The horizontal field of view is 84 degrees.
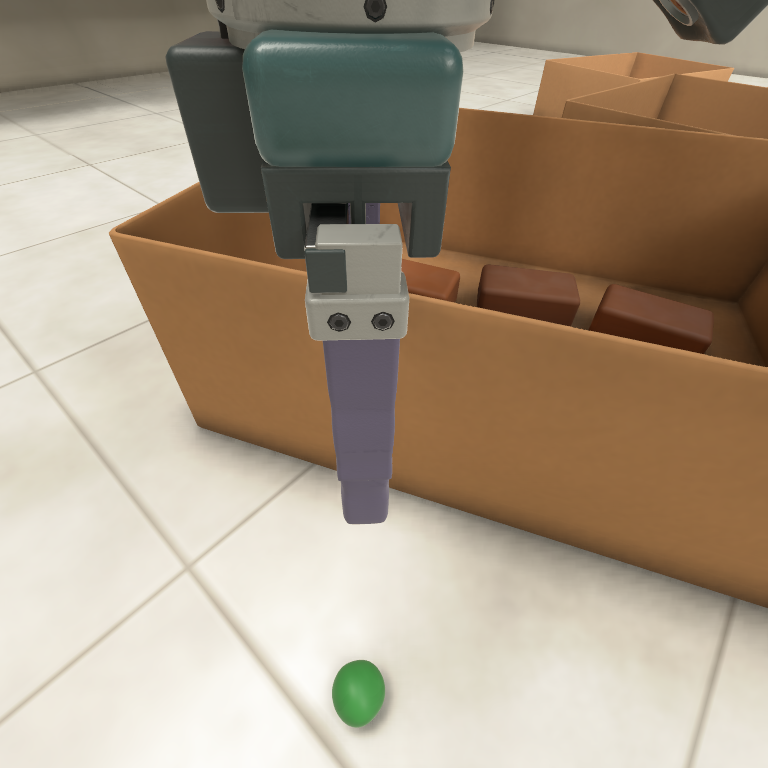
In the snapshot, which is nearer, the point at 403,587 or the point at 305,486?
the point at 403,587

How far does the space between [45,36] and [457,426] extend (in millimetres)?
2226

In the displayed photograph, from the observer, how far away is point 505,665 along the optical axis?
1.006 ft

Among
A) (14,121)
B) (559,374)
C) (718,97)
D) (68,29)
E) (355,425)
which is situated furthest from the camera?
(68,29)

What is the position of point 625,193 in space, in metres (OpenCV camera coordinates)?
(0.337, -0.266, 0.587)

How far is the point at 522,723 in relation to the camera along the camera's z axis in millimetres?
283

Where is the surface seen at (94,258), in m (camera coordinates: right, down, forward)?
(-0.487, -0.211, 0.707)

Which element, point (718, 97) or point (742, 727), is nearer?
point (742, 727)

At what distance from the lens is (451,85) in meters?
0.075

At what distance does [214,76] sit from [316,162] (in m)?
0.035

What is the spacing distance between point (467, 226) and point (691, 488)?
533 mm

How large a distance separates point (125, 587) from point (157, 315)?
0.728 feet

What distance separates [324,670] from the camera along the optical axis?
30.2cm

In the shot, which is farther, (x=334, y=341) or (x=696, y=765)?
(x=696, y=765)

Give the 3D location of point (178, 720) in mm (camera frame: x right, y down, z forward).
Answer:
(-137, 225, 281)

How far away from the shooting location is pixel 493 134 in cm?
59.3

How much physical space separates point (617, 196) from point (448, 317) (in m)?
0.502

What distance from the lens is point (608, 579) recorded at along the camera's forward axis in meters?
0.351

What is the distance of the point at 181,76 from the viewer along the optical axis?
0.092m

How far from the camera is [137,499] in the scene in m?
0.394

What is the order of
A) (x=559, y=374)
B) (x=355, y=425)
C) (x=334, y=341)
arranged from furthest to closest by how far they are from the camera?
(x=559, y=374) → (x=355, y=425) → (x=334, y=341)

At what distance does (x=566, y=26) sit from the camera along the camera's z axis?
2487 mm

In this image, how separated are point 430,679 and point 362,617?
64 millimetres
